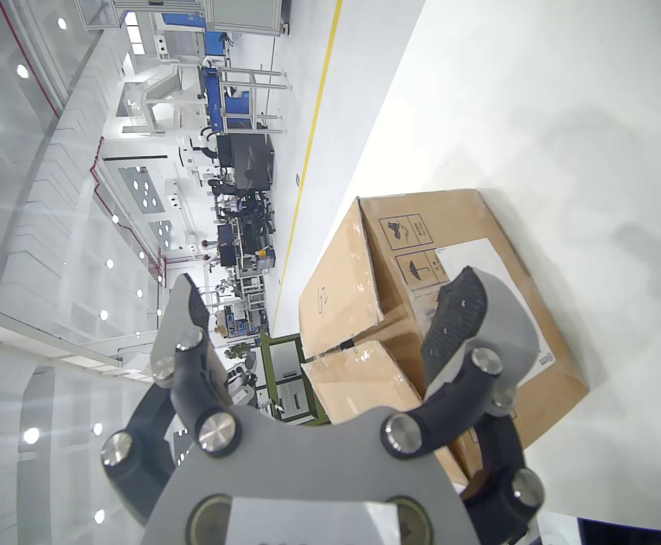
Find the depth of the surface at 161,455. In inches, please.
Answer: 2.6
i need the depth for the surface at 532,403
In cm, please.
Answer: 18.9
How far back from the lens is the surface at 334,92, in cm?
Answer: 188.3
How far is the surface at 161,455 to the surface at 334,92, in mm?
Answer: 2305
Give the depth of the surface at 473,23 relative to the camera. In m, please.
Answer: 0.240
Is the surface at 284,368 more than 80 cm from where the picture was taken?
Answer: Yes
